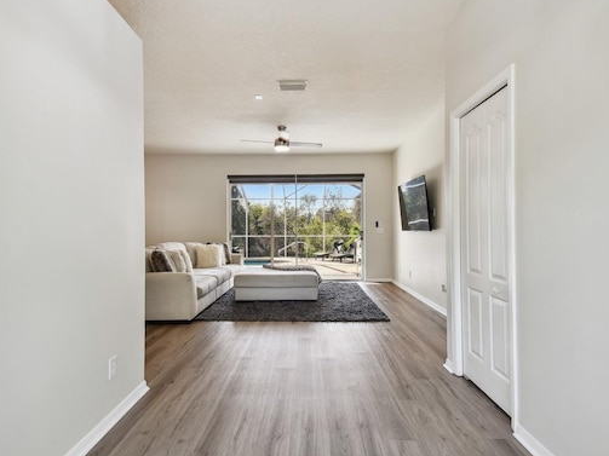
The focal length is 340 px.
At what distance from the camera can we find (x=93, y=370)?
1.85 m

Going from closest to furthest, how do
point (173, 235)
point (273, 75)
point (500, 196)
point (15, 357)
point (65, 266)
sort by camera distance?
point (15, 357) < point (65, 266) < point (500, 196) < point (273, 75) < point (173, 235)

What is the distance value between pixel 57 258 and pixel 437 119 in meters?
4.84

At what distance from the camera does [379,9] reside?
8.33 ft

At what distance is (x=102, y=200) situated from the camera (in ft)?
6.44

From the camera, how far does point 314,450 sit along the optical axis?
1.77m

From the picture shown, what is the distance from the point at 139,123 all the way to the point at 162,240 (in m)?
5.44

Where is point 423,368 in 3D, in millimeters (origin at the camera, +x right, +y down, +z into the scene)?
(973, 1155, 2812)

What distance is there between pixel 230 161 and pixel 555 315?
6666 mm

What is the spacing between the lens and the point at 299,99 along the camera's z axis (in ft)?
14.0

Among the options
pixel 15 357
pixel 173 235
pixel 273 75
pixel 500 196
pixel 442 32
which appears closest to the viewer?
pixel 15 357

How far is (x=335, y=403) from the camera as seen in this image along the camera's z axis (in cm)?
225

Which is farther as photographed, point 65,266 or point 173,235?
point 173,235

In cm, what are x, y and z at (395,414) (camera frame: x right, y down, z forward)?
(56, 115, 211)

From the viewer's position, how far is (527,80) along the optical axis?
1.83m

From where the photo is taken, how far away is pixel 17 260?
1359 millimetres

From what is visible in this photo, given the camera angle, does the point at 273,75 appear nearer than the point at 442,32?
No

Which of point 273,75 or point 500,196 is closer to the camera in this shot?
point 500,196

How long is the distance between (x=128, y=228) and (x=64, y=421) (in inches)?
44.6

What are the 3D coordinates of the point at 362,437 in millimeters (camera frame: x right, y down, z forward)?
(320, 1157, 1882)

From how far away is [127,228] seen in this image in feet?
7.38

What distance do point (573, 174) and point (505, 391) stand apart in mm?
1370

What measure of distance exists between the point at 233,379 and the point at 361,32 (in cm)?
295
